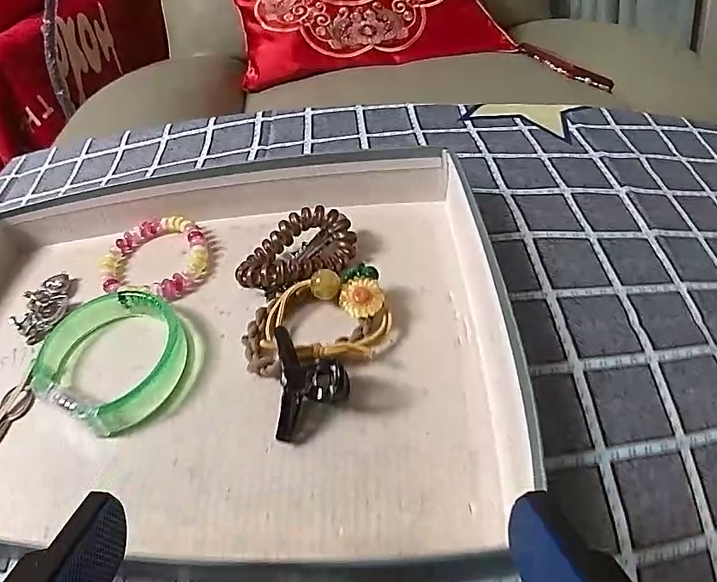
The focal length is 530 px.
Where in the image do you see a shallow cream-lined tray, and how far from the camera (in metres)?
(244,509), 0.172 metres

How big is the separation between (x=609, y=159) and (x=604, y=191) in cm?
4.6

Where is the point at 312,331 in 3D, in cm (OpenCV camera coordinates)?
(-2.0, 1.8, 22.8)

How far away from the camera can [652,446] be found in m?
0.179

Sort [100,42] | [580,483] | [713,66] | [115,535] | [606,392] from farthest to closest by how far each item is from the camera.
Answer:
[100,42], [713,66], [606,392], [580,483], [115,535]

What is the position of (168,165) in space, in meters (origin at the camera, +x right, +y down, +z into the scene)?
(-0.139, -0.096, 0.366)

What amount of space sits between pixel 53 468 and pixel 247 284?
0.396ft

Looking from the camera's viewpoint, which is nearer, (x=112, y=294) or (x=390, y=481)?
(x=390, y=481)

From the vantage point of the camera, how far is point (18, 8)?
774 mm

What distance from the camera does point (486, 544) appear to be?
158mm

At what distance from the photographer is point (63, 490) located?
6.99 inches

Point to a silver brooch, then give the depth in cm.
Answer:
[48, 305], 24.9 cm

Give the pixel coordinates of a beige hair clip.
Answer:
(1,428)

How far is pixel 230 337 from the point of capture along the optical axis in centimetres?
22.9

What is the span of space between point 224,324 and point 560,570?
0.613ft

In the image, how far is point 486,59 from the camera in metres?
0.688

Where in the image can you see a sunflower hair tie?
[329,322]

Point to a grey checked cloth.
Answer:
(714, 373)

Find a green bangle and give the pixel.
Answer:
[120, 364]

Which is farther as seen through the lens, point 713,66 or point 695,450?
point 713,66

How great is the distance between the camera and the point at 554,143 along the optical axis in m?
0.346

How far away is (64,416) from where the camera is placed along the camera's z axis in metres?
0.204

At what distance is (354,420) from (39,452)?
0.456 ft
